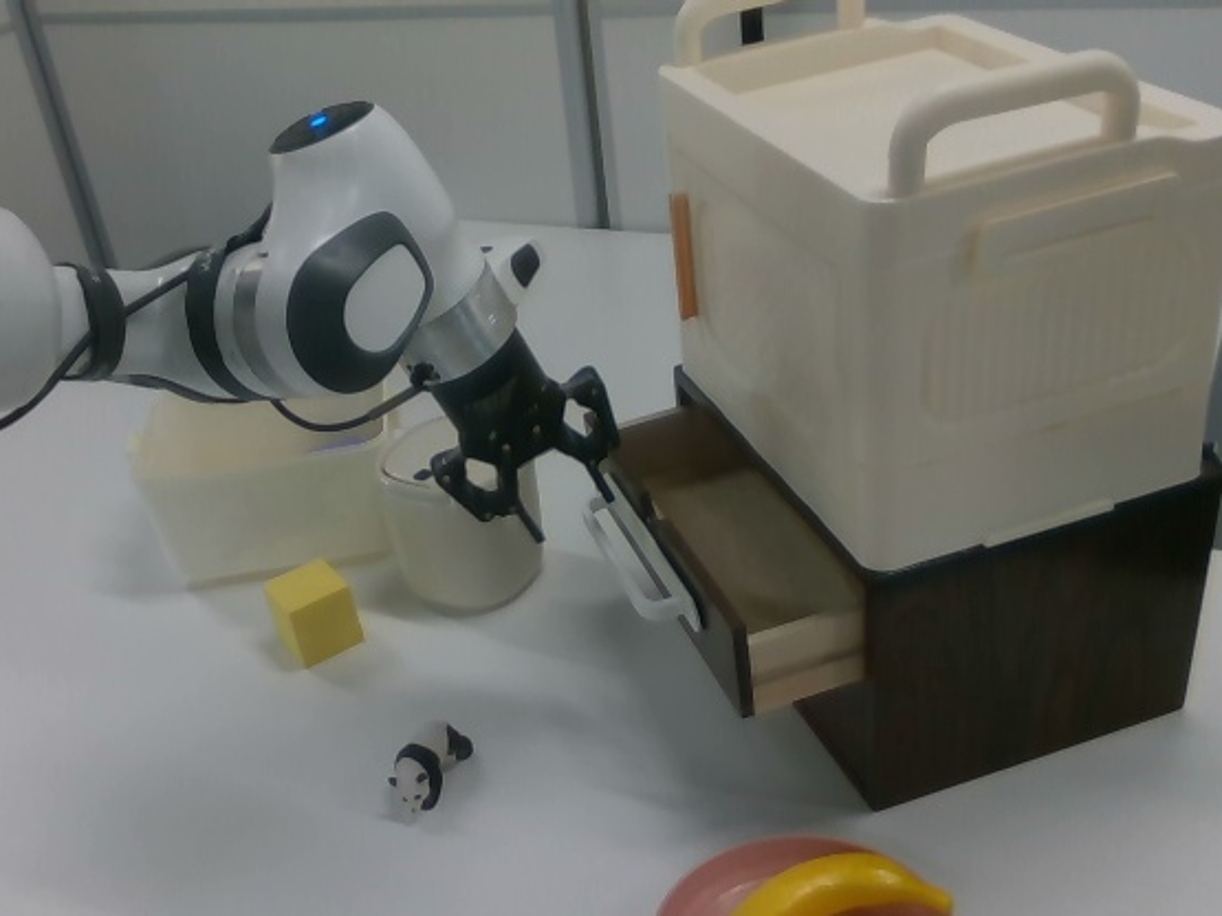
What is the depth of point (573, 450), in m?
0.96
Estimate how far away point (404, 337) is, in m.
0.79
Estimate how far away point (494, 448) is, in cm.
95.2
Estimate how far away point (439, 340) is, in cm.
85.5
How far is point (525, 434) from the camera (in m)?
0.95
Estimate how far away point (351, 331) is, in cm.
75.9
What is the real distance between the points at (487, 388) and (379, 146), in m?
0.18
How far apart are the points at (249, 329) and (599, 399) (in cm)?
27.8
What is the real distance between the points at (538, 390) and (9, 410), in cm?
38.4
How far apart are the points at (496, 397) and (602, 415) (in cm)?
9.5
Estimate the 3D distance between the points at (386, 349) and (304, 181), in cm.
10.7
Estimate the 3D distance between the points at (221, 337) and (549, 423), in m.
0.26
